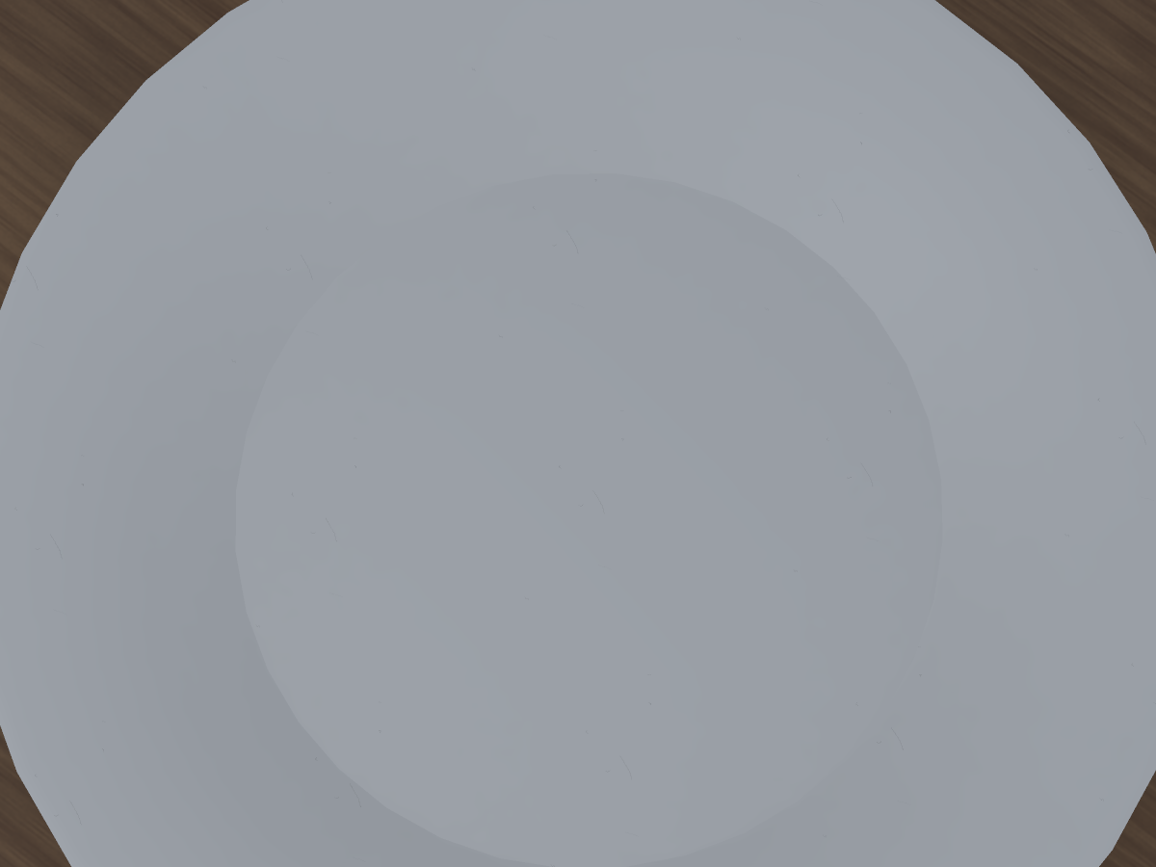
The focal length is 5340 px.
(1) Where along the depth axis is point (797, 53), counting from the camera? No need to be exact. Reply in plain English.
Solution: It's about 101 cm away.
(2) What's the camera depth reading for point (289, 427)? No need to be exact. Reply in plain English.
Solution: 101 cm.
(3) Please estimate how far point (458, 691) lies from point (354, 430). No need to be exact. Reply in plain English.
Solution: Estimated: 5 cm.
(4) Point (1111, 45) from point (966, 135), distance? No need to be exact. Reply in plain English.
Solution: Approximately 4 cm.
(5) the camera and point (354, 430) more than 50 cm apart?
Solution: Yep
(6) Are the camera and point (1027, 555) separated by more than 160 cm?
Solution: Nope
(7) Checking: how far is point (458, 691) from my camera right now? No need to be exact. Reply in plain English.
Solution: Approximately 100 cm.
